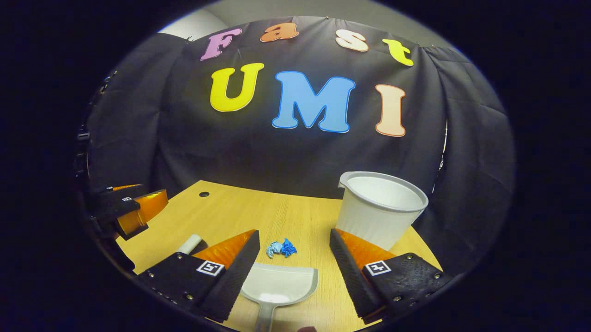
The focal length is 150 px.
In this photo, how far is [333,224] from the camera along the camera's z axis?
456mm

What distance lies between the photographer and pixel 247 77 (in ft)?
1.418

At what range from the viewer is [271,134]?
525 millimetres

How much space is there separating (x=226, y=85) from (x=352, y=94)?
477 millimetres

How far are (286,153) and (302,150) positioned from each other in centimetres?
5.8

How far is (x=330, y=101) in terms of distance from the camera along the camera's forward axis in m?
0.444

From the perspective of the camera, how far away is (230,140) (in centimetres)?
55.2

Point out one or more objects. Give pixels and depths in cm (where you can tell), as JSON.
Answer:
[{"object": "grey dustpan", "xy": [280, 288], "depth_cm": 23.2}, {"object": "bin", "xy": [381, 210]}]

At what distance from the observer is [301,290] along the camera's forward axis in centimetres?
23.0

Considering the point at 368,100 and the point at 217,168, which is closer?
the point at 368,100

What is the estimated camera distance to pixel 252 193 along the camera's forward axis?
1.979 feet

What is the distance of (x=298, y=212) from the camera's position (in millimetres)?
508

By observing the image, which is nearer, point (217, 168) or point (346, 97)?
point (346, 97)

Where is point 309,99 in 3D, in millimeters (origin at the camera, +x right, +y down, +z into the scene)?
(58, -314, 450)

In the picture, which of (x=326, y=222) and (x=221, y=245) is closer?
(x=221, y=245)

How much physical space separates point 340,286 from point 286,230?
0.236 m

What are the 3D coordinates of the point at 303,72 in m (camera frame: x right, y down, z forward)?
(0.040, -0.428, 0.406)

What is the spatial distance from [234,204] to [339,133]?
18.49 inches
